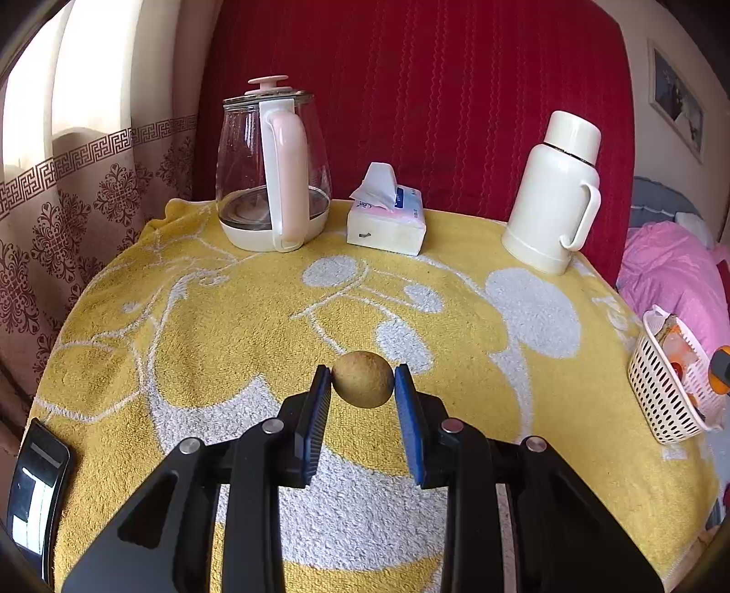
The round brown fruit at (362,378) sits 12 cm from the camera.
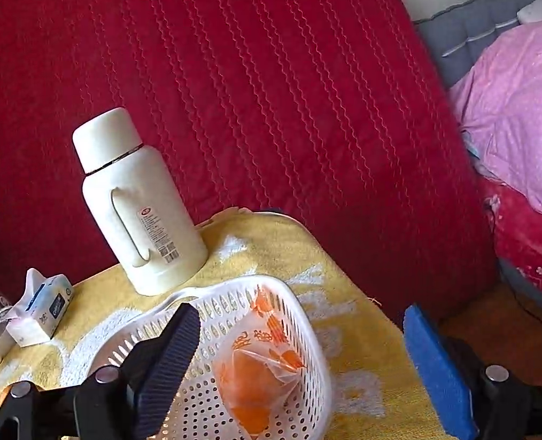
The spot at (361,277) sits 97 cm from the camera.
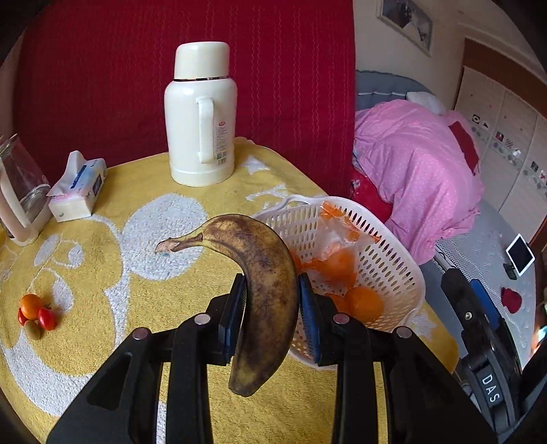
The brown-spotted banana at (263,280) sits 11 cm from the camera.
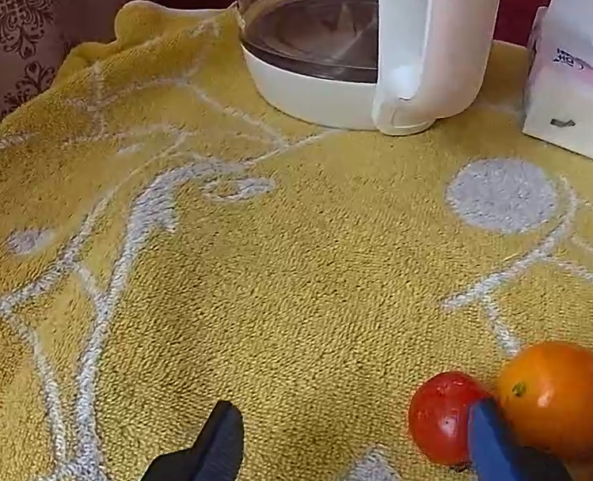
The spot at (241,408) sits 14 cm from the camera.
